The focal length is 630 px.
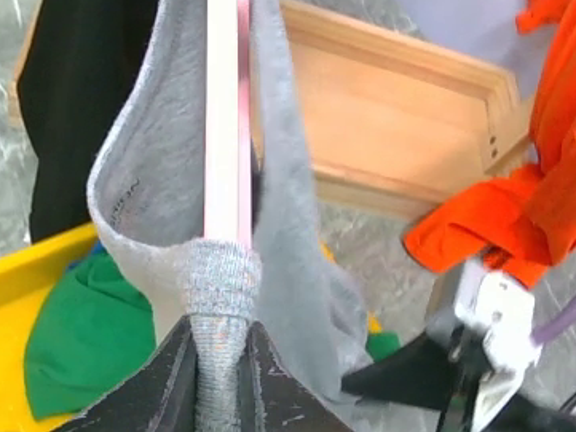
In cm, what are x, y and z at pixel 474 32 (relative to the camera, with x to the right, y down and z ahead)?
(24.8, -24.4, 86.5)

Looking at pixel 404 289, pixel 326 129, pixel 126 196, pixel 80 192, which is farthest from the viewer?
pixel 326 129

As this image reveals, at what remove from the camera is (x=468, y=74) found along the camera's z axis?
82.3 centimetres

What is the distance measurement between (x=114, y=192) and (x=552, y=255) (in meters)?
0.574

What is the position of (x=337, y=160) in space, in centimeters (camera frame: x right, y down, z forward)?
(5.5, -6.2, 71.3)

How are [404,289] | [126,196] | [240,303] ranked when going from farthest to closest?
[404,289], [126,196], [240,303]

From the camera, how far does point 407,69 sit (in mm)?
812

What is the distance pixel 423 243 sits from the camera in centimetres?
67.1

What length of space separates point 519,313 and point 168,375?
24.7 centimetres

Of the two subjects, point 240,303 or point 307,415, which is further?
point 240,303

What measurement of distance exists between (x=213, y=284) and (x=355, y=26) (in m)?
0.693

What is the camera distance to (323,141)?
71.9 cm

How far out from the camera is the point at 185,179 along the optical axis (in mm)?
229

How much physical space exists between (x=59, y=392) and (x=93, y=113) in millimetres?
211

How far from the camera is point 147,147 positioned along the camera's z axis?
0.221 m

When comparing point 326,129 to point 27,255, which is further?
point 326,129

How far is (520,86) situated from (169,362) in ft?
2.704

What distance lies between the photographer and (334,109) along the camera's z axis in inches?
29.52

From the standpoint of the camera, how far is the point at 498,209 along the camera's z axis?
2.179 feet

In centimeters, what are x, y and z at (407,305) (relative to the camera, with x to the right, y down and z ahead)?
(12.4, 9.4, 65.6)

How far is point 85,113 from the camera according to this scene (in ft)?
1.364

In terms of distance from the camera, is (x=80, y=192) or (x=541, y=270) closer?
(x=80, y=192)

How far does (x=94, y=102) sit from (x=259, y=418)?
1.190 ft
